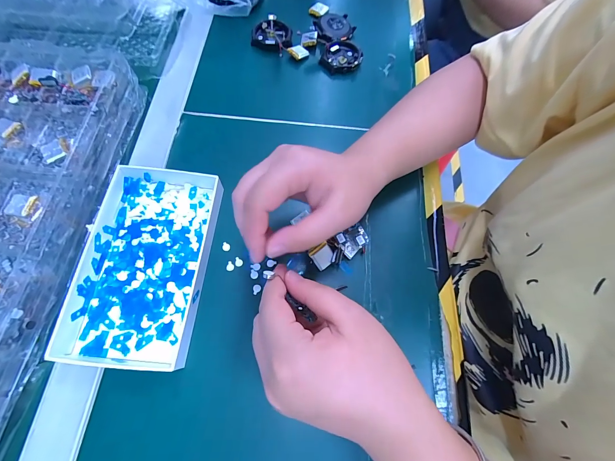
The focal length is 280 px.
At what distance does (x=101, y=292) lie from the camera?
25.4 centimetres

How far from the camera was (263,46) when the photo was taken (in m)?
0.376

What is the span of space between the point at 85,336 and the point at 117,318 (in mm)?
26

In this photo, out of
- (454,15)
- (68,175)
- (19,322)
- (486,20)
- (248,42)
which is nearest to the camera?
(19,322)

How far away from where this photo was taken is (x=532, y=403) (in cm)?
21.6

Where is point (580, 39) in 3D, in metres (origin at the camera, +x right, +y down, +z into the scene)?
(0.193, -0.135, 0.199)

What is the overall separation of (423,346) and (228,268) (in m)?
0.193

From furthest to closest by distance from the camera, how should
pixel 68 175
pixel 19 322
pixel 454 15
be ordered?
pixel 454 15 → pixel 68 175 → pixel 19 322

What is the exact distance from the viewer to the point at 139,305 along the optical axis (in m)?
0.253

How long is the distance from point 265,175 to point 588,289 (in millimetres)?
232

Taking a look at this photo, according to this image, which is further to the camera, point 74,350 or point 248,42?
point 248,42

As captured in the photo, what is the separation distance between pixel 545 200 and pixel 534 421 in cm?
17.0

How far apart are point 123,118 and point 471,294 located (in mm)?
429

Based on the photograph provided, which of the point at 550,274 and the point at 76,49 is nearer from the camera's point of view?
the point at 550,274

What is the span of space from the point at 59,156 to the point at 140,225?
3.97 inches

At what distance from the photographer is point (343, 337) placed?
0.525 feet

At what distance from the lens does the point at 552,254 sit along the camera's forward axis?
0.688 ft

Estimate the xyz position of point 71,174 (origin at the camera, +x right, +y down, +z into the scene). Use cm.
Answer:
(-22.6, -5.4, 27.1)

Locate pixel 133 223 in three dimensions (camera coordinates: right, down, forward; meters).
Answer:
(-0.170, -0.007, 0.276)

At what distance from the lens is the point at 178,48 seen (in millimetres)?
370

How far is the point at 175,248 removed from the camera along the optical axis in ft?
0.889

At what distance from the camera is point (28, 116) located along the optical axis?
0.286m

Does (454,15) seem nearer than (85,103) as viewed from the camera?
No
